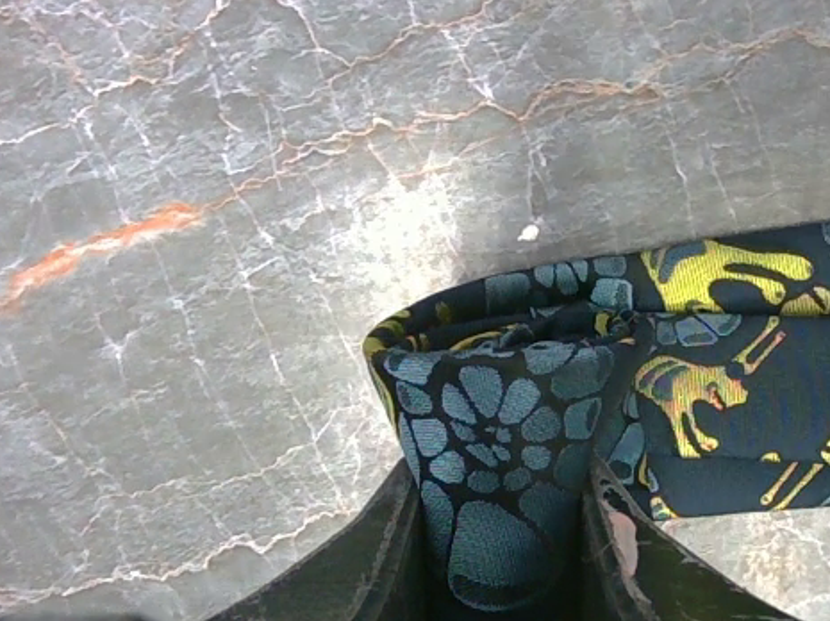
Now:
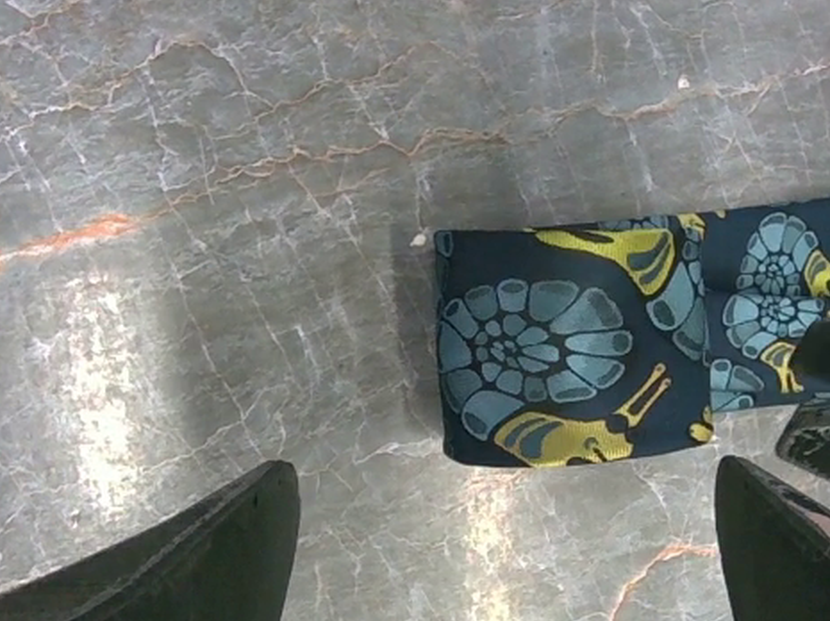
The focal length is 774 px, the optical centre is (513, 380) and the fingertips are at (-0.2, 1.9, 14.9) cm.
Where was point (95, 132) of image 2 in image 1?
[157, 110]
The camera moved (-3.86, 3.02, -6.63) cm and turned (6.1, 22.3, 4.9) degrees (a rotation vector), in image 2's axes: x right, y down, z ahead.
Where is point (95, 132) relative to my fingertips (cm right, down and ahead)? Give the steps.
Match in image 1: (157, 110)
Lens distortion: small
Without the rotation = (157, 110) rotated by (-6.1, -22.3, -4.9) degrees = (-321, 183)
Parallax in x = -321 - 95 = -416 px
Pixels from centre = -321 - 513 = -834 px
Depth = (focal length * move right - pixels from centre * move ahead) / parallax = (774 * (-3.86) - (-834) * (-6.63)) / (-416) = (-2987.64 - 5529.42) / (-416) = -8517.06 / (-416) = 20.5 cm
Right of the camera = (x - centre x) * depth / focal length = (95 - 513) * 20.5 / 774 = -11.1 cm
Down from the camera = (y - centre y) * depth / focal length = (132 - 380) * 20.5 / 774 = -6.6 cm
From the fingertips = (right, down, depth) - fingertips = (-11.1, -6.6, 20.5) - (-0.2, 1.9, 14.9) = (-10.9, -8.5, 5.6) cm
Is that point where the fingertips would close? no
